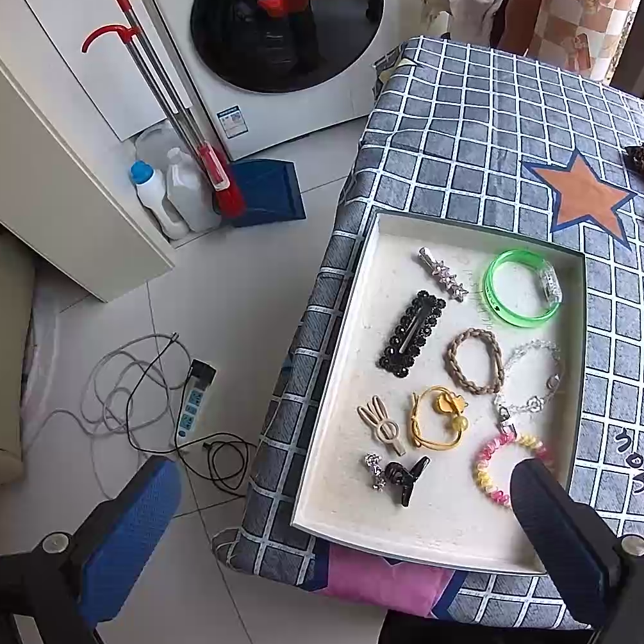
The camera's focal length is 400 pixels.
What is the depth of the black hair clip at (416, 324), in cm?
36.4
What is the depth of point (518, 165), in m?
0.41
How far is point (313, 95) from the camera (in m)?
1.00
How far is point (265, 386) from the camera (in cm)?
94.3
